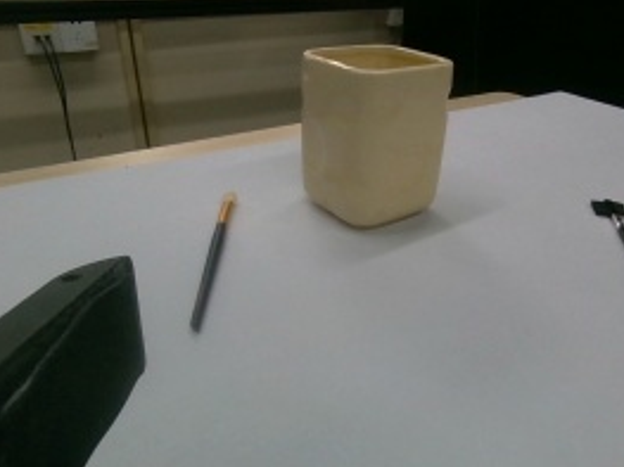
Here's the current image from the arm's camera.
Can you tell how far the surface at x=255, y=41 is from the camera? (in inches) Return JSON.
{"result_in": 63}
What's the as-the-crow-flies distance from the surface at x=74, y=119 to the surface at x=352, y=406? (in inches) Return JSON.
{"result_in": 55}
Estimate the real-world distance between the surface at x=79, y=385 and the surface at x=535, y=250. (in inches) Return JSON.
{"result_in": 13}
